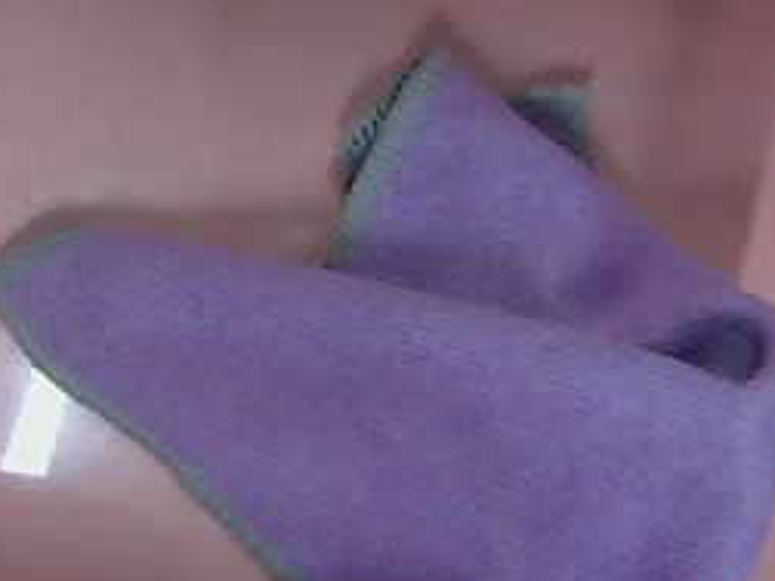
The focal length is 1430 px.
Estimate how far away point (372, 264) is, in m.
0.305
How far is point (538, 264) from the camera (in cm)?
29.6
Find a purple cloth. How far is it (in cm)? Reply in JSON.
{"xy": [492, 437], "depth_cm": 28.0}
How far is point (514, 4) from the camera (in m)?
0.316
